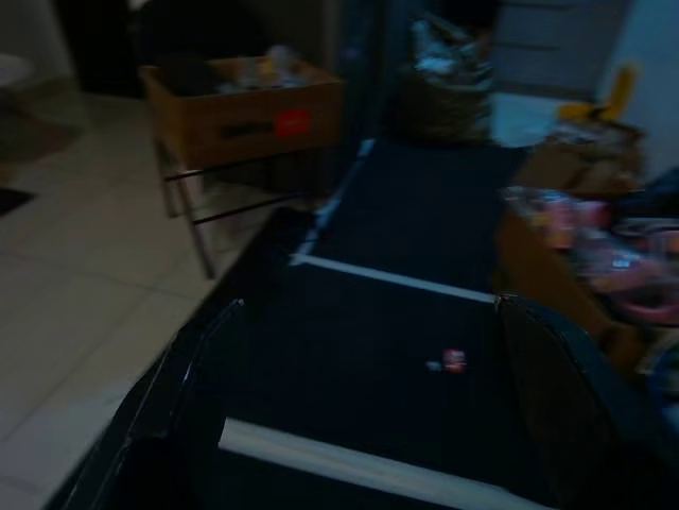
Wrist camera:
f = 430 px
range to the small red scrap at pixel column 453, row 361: 1015 millimeters
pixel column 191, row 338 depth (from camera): 83 millimeters
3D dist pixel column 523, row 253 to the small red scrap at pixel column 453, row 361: 306 millimeters
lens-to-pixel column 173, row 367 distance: 75 millimeters
